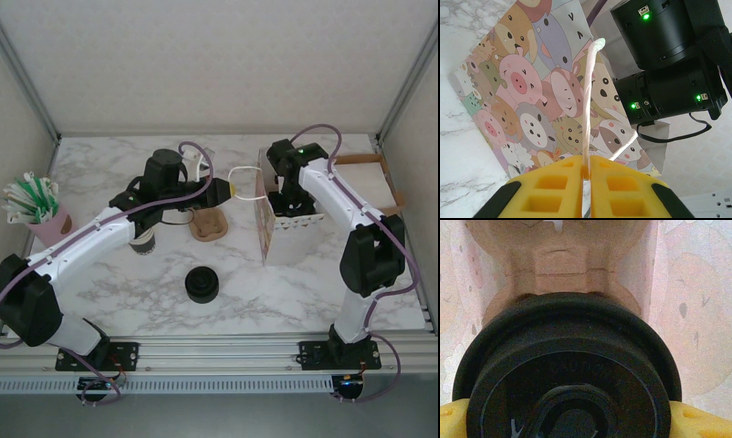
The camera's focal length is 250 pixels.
Can you measure the takeout coffee at column 567, row 374 to the surface at column 696, row 413, in cm? Reply in plain English.
Answer:
Best guess: 4.3 centimeters.
how far away is the takeout coffee at column 567, row 374 from the camera in this shot
Report lengths in cm. Reply in plain English.
Answer:
It's roughly 7.8 centimeters from the lens.
Find the depth of the surface at column 657, row 365. Report lengths in cm. Reply in plain English.
Answer:
9.6 centimeters or so.
Give me the direct distance from the surface at column 516, row 344 to the surface at column 616, row 352. Report lengths in cm. Reply in plain English.
Answer:
Estimated: 3.0 centimeters.
